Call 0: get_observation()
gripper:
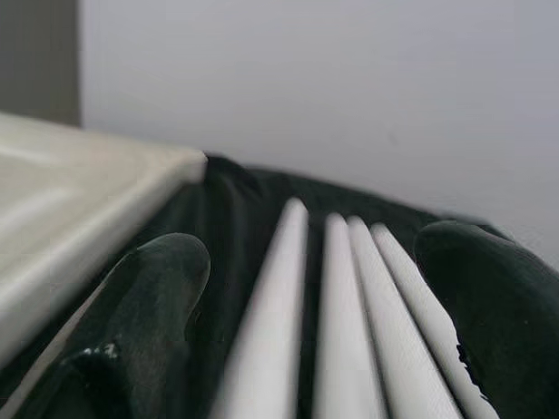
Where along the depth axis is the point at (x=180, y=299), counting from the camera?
80 mm
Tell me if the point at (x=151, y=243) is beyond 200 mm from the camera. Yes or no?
No
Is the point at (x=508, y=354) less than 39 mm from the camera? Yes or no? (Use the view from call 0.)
No
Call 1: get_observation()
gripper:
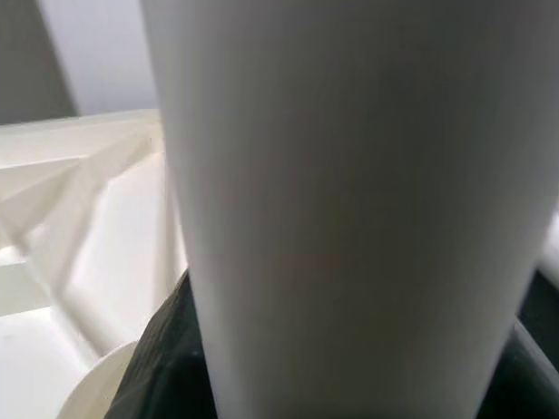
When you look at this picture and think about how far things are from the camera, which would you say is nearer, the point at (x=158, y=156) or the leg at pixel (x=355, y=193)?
The leg at pixel (x=355, y=193)
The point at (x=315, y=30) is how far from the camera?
38 mm
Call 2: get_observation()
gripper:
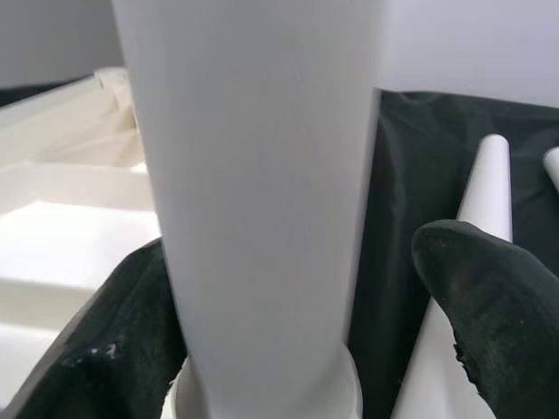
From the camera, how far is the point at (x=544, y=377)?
58 mm
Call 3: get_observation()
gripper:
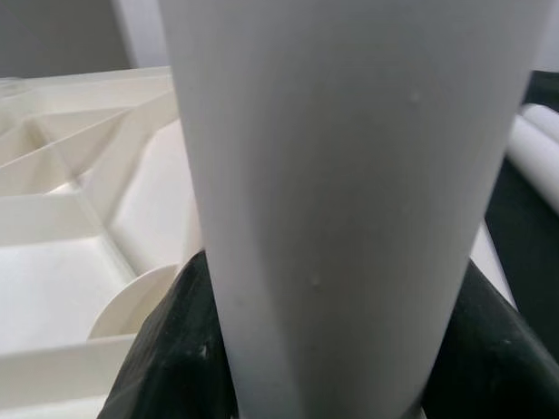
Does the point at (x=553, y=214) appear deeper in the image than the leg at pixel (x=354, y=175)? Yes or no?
Yes
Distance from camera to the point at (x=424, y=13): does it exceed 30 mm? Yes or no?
Yes
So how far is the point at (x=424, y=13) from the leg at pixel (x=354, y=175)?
20 mm
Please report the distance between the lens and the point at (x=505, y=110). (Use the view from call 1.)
44 mm
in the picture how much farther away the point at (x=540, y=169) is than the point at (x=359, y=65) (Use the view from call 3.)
221 mm
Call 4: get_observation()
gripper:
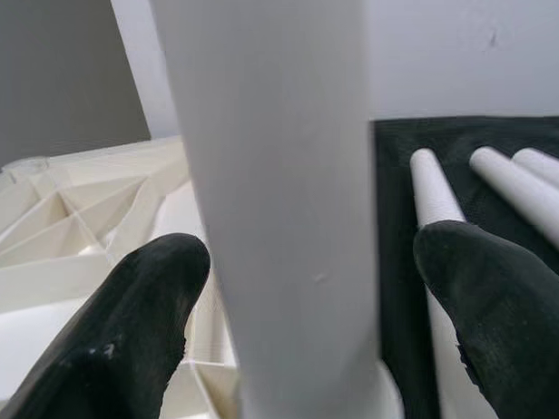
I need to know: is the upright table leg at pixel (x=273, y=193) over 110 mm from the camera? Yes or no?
No
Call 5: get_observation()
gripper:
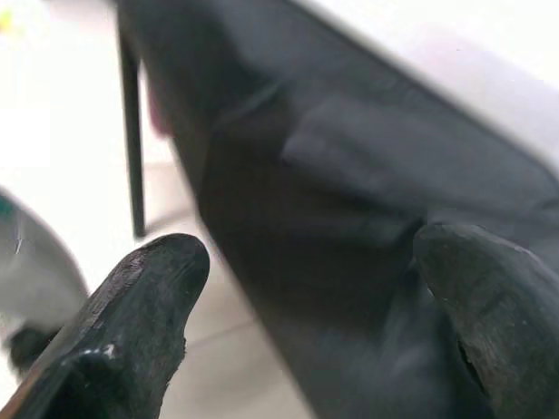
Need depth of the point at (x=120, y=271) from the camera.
73 mm
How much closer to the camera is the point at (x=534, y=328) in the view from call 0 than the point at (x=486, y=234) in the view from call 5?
21 mm
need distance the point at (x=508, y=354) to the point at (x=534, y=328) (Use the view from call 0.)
9 mm
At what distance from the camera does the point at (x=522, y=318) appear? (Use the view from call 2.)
61 mm
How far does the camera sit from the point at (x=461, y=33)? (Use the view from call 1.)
38 mm
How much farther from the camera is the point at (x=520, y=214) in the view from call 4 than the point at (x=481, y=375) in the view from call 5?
214 mm
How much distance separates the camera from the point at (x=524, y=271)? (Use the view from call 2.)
66 mm
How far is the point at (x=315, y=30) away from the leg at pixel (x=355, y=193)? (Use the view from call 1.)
19 mm
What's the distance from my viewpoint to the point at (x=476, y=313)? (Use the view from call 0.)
77 mm
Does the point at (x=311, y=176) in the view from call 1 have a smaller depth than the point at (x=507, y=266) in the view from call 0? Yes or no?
Yes
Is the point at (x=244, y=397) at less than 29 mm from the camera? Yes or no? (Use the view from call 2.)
No
